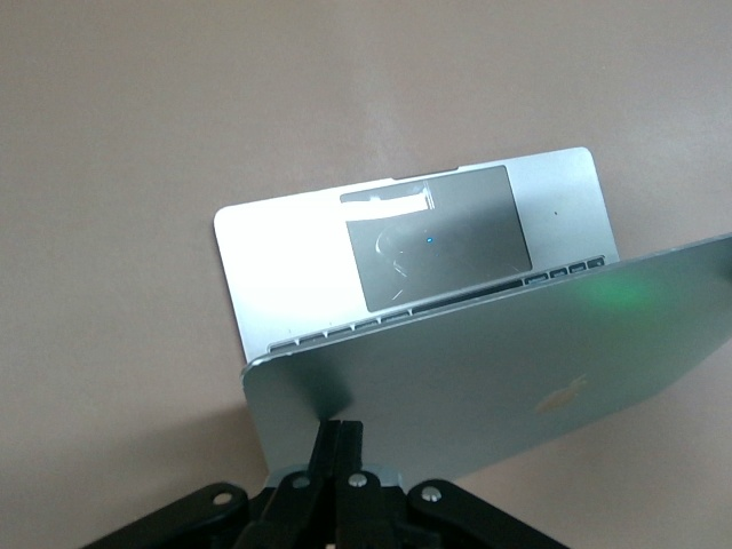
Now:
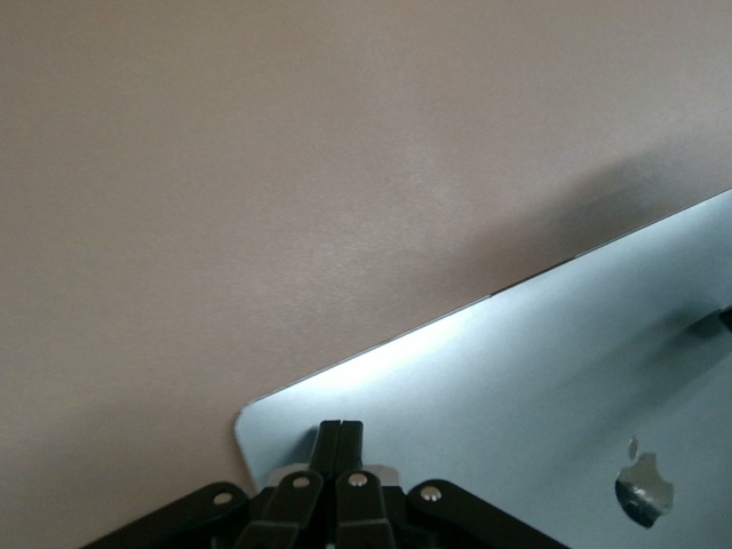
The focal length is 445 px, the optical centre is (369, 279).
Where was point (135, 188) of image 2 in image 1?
[173, 68]
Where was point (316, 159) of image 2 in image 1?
[292, 72]
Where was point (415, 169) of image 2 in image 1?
[359, 91]
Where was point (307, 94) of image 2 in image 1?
[293, 28]
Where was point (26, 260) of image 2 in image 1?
[102, 100]
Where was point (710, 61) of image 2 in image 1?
[599, 55]
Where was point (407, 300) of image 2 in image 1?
[337, 172]
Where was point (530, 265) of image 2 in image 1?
[427, 168]
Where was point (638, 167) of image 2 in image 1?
[523, 119]
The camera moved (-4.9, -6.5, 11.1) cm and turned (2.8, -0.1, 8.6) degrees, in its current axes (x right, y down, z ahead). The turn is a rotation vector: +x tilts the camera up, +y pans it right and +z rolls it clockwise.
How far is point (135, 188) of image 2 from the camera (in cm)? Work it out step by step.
In image 1: (173, 68)
Lens distortion: small
Without the rotation = (173, 68) rotated by (-2.8, 0.1, -8.6) degrees = (151, 125)
Shift in y = 125 - 188 = -63 px
Pixels from centre = 125 - 279 = -154 px
Depth = (focal length * move down - pixels from centre * move ahead) / shift = (445 * (-6.5) - (-154) * 11.1) / (-63) = (-2892.5 - (-1709.4)) / (-63) = -1183.1 / (-63) = 18.8 cm
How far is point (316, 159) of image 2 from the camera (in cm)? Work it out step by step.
In image 1: (292, 72)
Lens distortion: small
Without the rotation = (292, 72) rotated by (-2.8, 0.1, -8.6) degrees = (267, 111)
Shift in x = 267 - 316 = -49 px
Pixels from centre = 267 - 369 = -102 px
Depth = (focal length * move right - pixels from centre * move ahead) / shift = (445 * (-4.9) - (-102) * 11.1) / (-49) = (-2180.5 - (-1132.2)) / (-49) = -1048.3 / (-49) = 21.4 cm
